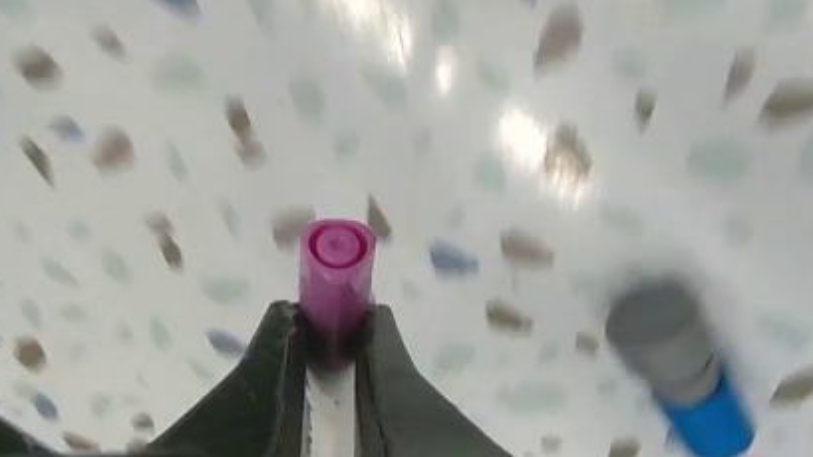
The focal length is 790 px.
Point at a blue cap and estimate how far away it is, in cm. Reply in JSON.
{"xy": [714, 428], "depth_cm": 27.4}
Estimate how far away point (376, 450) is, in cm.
8.0
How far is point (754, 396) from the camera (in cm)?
29.4
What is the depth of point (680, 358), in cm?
25.7
